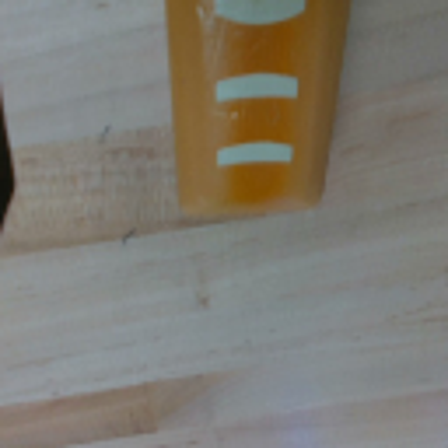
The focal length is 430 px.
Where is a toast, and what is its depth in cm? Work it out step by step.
Position in the image: (260, 106)
Edges: (173, 108), (334, 108)
Span in pixels = 334 - 173 = 161 px
Real span ≈ 4.6 cm
Depth = focal length × real span / span in pixels = 430 × 4.6 / 161 = 12.3 cm
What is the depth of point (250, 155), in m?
0.120
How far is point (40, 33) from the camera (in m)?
0.125
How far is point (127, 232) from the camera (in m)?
0.165
